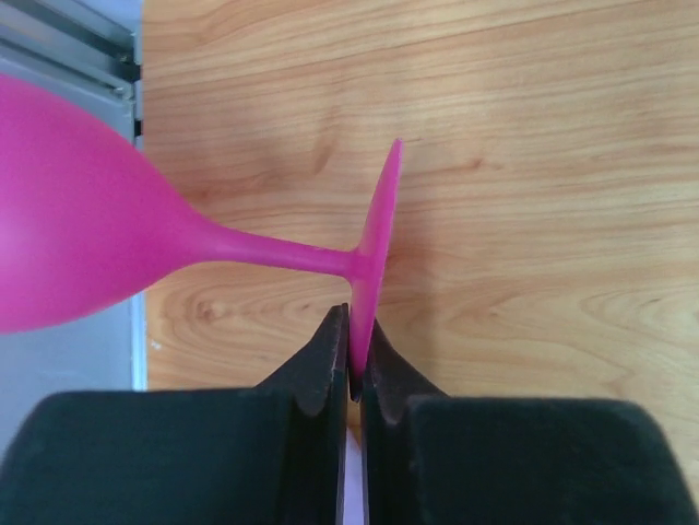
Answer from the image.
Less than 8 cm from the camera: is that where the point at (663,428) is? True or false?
false

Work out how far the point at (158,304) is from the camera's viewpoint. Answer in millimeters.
Around 203 mm.

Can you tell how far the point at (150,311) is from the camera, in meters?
Its depth is about 0.205 m.

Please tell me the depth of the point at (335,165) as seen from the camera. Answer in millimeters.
The point at (335,165) sits about 169 mm away.

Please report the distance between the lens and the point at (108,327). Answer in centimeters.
The point at (108,327) sits about 23.3 cm away.

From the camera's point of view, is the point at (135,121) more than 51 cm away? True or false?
false

